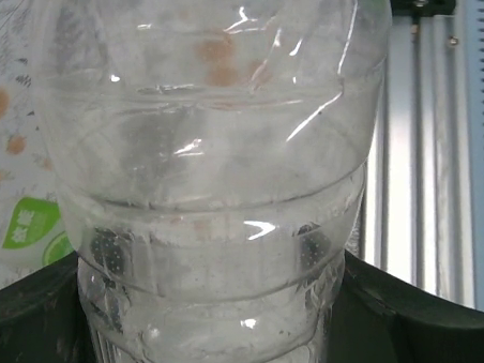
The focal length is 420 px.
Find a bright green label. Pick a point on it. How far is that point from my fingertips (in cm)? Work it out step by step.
Where the fingertips would meet: at (214, 233), depth: about 14.9 cm
Bright green label: at (35, 217), depth: about 33.1 cm
Ahead = object depth - fingertip depth = 33.1 - 14.9 = 18.2 cm
Right of the fingertips: about -14.0 cm
Down from the fingertips: about 1.1 cm
Distance = sqrt(ahead^2 + right^2 + down^2) = sqrt(18.2^2 + (-14.0)^2 + 1.1^2) = 23.0 cm
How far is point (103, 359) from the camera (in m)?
0.111
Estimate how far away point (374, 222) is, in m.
0.361
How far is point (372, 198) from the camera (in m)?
0.367
